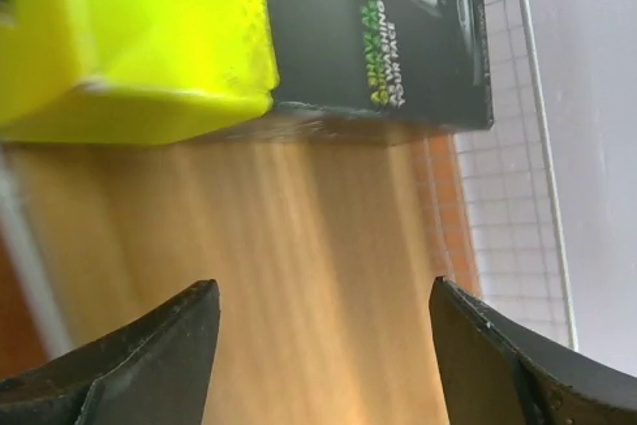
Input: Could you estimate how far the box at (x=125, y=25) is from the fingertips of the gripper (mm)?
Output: 86 millimetres away.
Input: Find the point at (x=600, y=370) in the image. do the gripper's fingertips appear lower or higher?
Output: In the image, the gripper's fingertips appear higher than the point at (x=600, y=370).
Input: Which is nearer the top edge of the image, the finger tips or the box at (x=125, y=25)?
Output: The box at (x=125, y=25) is nearer the top of the image than the finger tips.
